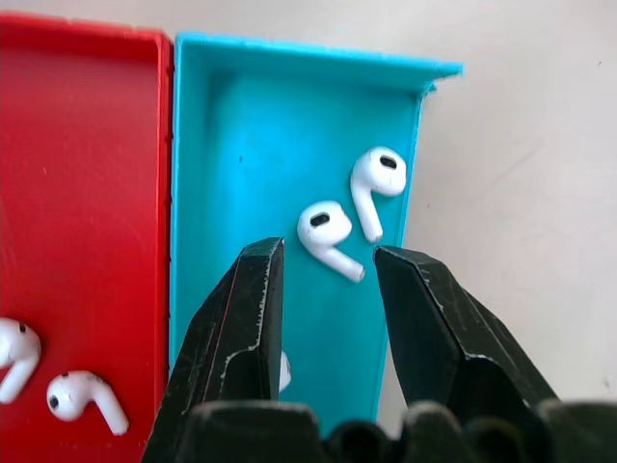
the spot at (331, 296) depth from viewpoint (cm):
14.1
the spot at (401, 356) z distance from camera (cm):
8.4
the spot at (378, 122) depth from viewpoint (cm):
13.1
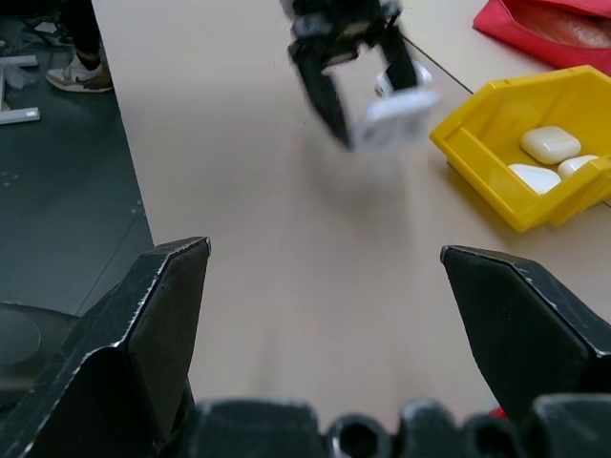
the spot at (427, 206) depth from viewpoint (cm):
30.4
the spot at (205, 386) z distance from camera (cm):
19.9
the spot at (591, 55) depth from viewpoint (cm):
48.1
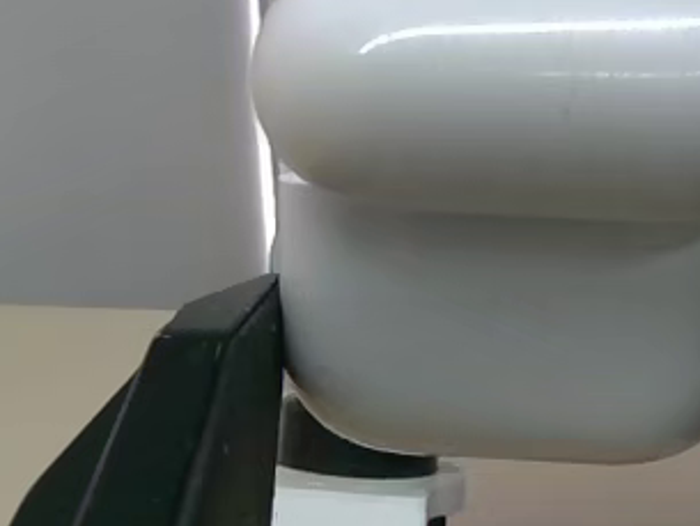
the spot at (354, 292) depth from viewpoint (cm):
9.2
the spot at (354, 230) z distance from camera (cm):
9.0
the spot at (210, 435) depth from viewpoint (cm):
6.9
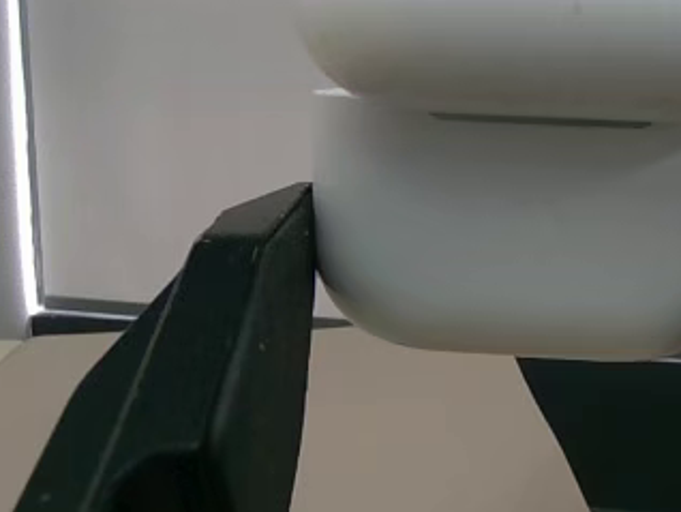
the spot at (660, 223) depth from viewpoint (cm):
8.7
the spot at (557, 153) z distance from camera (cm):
8.8
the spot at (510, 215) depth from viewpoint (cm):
9.0
